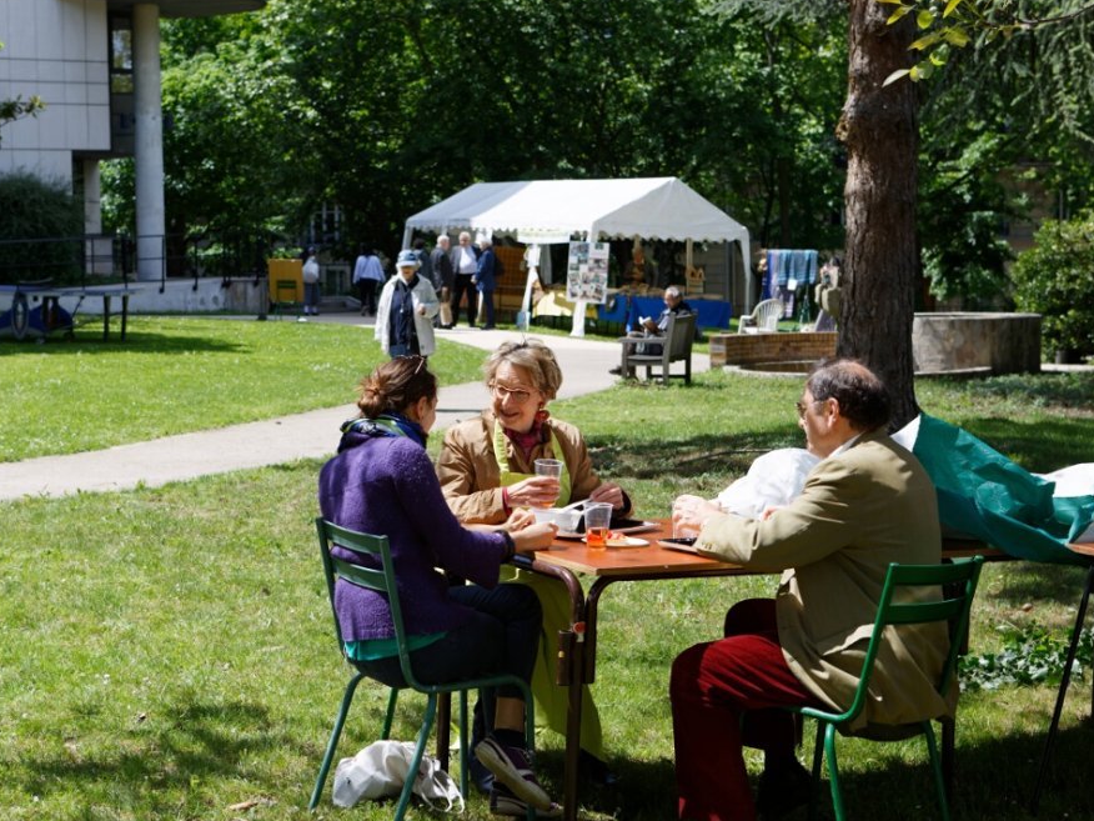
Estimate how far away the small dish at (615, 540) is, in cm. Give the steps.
Edges: (581, 538), (648, 541)
True size ≈ 21.3 cm
Size in pixels = √((648 − 581)² + (541 − 538)²) = 67 px
Focal length ≈ 1770 px
Distance from the camera = focal length × true size / size in pixels = 1770 × 21.3 / 67 = 562.7 cm
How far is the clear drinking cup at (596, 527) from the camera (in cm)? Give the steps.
Edges: (599, 502), (596, 548)
True size ≈ 14.4 cm
Size in pixels = √((599 − 596)² + (548 − 502)²) = 46 px
Distance from the camera = focal length × true size / size in pixels = 1770 × 14.4 / 46 = 554.1 cm
